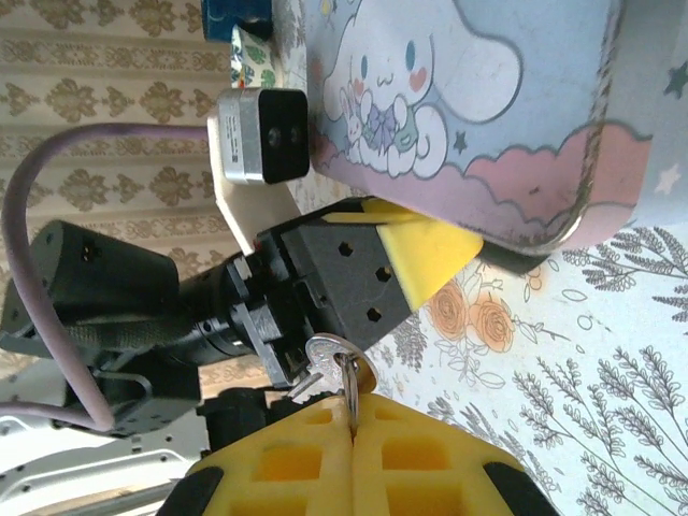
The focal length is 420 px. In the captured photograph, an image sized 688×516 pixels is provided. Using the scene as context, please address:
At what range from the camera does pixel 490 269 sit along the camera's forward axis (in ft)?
0.700

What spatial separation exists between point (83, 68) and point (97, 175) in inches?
6.66

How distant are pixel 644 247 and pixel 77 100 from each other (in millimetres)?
785

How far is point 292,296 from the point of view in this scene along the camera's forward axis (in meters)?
0.181

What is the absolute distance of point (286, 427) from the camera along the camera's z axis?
7.6 cm

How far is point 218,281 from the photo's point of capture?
8.35 inches

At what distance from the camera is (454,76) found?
0.107m

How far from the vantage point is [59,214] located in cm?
67.0

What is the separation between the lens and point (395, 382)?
1.092 ft

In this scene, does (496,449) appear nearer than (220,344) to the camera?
Yes

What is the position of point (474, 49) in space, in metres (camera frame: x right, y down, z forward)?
(0.030, -0.049, 0.098)

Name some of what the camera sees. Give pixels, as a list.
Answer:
- key (346, 378)

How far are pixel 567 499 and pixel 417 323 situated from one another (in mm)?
132

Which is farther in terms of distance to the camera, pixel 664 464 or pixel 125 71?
pixel 125 71

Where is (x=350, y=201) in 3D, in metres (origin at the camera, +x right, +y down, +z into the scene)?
(0.002, -0.028, 0.213)

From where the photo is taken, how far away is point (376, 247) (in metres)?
0.158

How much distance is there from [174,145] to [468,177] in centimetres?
71.9

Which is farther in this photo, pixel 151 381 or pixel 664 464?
pixel 151 381
